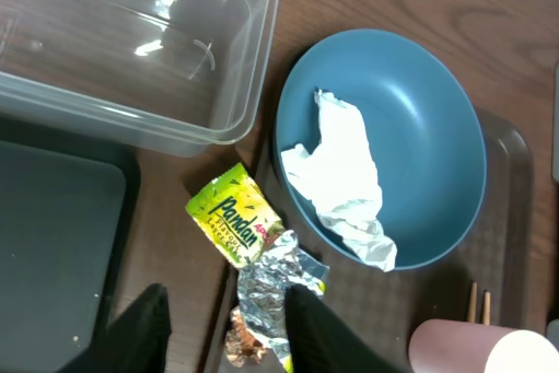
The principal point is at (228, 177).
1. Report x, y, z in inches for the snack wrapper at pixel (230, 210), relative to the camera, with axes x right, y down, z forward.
0.0, 1.0, 10.7
